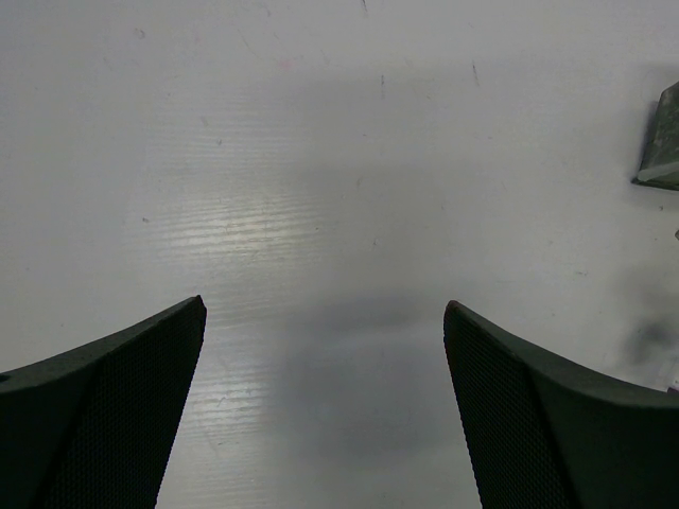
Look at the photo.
As far as I can tell, the point at [72, 283] is 9.6 inches from the camera.
The 3D distance between the point at [223, 278] and the point at [588, 293] comes to 9.5 inches.
Of the pair the point at [46, 159] and the point at [664, 312], the one farther out is the point at [664, 312].
The camera is separated from the point at [465, 128] by 10.7 inches.
The 3D distance between the point at [664, 312] and the point at [465, 128] comes to 7.4 inches.
The scene depth at the point at [588, 293] is 10.9 inches.
